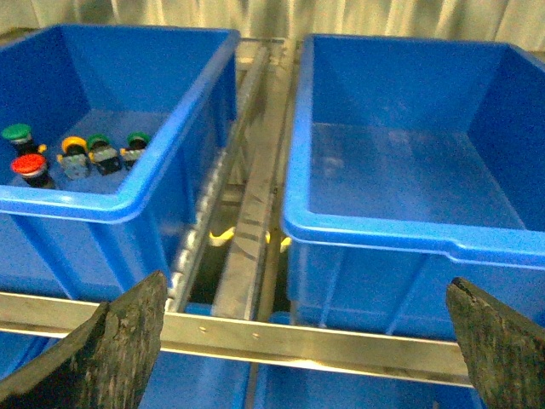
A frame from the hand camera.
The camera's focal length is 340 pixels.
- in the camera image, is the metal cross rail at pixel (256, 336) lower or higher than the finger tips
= lower
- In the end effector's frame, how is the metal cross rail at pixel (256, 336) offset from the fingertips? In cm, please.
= 2.5 left; 21.7 down; 15.9 forward
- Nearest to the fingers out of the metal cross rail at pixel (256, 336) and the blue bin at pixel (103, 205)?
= blue bin
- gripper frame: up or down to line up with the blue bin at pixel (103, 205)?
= down
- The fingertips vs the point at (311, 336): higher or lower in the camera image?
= higher
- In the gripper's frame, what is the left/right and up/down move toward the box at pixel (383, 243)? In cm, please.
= 6.8 right; 6.9 down
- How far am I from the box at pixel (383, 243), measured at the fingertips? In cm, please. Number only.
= 15.1
